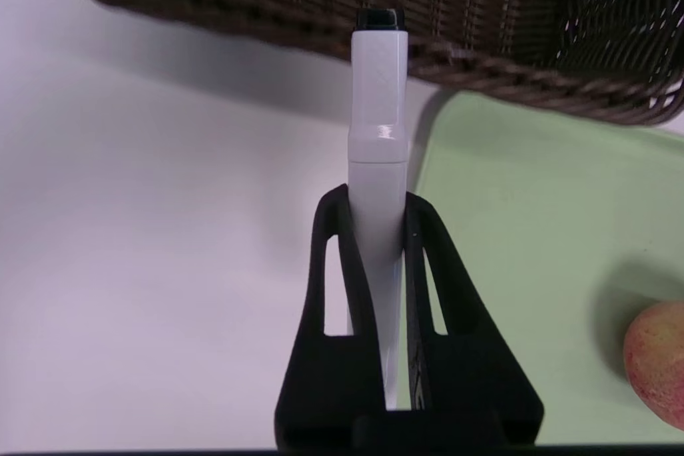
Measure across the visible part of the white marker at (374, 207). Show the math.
Real span ≈ 1.5 cm
Edge pixels: (350, 207), (404, 208)
Apparent span = √((404 − 350)² + (208 − 207)²) = 54 px
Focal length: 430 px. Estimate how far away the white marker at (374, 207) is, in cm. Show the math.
Depth = focal length × real span / apparent span = 430 × 1.5 / 54 = 11.9 cm
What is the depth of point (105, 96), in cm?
26.8
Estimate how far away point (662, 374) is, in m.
0.225
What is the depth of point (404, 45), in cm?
10.8
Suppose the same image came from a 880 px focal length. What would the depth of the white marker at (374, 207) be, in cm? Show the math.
Depth = focal length × real span / apparent span = 880 × 1.5 / 54 = 24.4 cm
